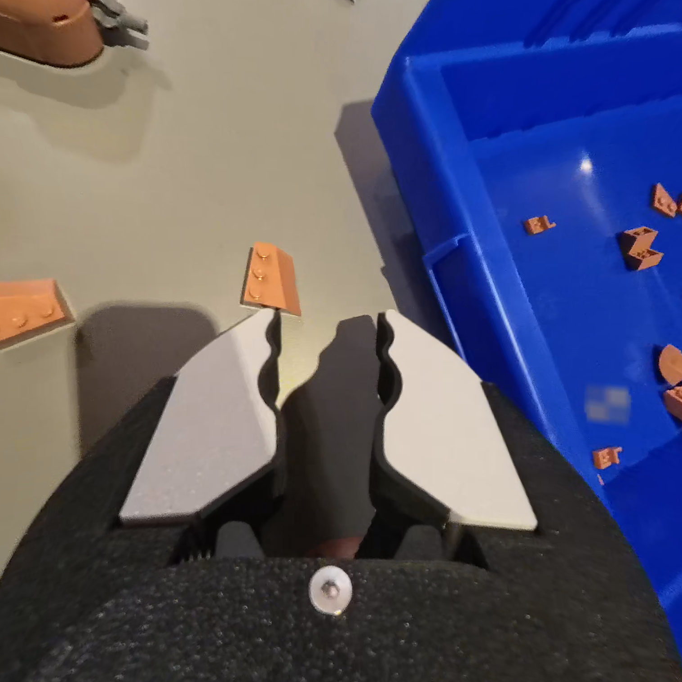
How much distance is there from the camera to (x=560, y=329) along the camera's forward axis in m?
0.19

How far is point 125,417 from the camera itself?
0.08 meters

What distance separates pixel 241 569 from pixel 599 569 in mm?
55

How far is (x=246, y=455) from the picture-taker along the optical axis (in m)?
0.07

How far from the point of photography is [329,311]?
0.15m

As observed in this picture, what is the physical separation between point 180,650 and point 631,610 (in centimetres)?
6.2

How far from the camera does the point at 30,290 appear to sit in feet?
0.38

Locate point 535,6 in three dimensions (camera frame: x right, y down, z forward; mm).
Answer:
(62, -107, 117)

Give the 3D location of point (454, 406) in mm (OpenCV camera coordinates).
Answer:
(27, 16, 87)

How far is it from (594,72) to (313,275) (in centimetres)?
15.8

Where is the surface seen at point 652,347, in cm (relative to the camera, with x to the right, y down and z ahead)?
(17.0, 0.3, 20.4)

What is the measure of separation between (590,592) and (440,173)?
11.2cm

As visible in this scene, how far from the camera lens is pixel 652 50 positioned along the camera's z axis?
16.8 centimetres

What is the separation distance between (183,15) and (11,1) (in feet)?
0.20

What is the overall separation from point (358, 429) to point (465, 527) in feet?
0.30

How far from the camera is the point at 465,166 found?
0.396ft

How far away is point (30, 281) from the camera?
0.12 m

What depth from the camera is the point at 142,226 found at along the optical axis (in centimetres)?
13.5
